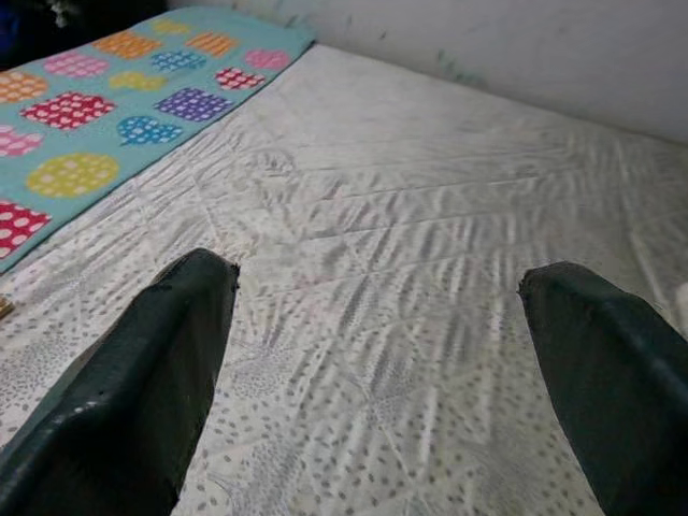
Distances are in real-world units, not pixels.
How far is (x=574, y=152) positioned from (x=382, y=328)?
78.5cm

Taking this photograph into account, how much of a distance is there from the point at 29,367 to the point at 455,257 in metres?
0.581

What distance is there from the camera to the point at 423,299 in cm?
62.9

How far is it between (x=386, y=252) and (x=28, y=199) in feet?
1.810

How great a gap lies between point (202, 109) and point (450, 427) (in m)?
0.801

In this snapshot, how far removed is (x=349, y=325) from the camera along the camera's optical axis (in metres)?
0.577

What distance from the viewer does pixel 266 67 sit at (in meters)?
1.148

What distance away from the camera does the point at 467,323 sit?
0.610 metres

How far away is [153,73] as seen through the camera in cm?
102.7

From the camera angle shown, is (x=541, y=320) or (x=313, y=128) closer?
(x=541, y=320)

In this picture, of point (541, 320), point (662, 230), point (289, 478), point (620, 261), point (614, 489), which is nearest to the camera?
point (614, 489)

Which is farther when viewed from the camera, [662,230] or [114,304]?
[662,230]

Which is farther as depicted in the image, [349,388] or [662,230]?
[662,230]

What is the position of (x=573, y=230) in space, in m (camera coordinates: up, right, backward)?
(0.047, 0.432, -0.824)

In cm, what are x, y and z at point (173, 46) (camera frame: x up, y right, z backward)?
(54.6, -44.3, -114.3)

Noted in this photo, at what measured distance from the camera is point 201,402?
0.271ft

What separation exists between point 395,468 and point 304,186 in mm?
497

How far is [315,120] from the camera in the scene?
98.1 centimetres

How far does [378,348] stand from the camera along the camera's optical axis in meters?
0.556

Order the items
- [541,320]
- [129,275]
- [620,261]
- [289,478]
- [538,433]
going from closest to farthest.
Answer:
[541,320], [289,478], [538,433], [129,275], [620,261]

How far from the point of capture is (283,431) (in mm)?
462

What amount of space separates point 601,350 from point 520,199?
866 millimetres

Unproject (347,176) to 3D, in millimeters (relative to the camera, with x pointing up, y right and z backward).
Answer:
(149, 8, -833)
